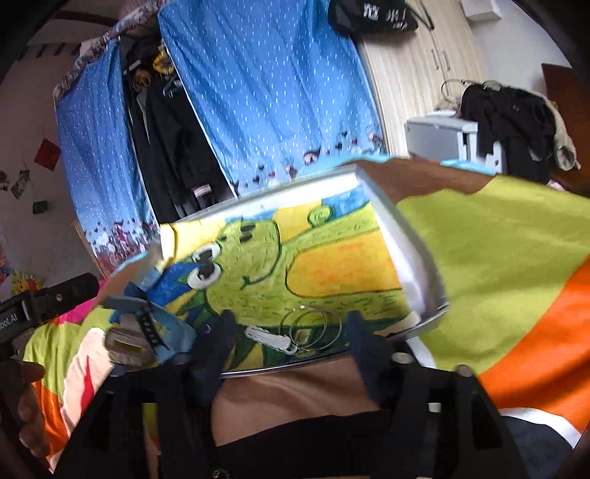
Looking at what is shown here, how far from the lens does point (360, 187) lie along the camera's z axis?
29.5 centimetres

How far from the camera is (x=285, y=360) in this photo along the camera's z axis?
0.561 ft

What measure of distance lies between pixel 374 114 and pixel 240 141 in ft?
1.71

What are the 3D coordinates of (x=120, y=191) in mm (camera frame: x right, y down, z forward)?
(-826, -316, 835)

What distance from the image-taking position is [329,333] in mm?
180

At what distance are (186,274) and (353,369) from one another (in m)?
0.25

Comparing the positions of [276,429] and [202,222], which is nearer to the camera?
[276,429]

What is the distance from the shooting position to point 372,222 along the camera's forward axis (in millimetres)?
257

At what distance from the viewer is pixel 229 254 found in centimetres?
29.5

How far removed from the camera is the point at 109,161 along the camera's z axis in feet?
2.44

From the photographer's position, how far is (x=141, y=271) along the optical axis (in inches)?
11.43

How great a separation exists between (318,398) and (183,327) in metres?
0.15

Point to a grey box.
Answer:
[438,140]

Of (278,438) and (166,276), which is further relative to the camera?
(166,276)

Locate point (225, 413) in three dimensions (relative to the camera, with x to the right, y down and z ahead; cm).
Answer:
(-6.1, 14.6, 16.7)

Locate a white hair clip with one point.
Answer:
[271, 338]

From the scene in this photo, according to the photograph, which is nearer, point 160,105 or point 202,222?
point 202,222

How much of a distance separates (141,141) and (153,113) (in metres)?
0.14

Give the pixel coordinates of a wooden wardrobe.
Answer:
(416, 74)

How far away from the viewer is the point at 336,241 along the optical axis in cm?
25.4
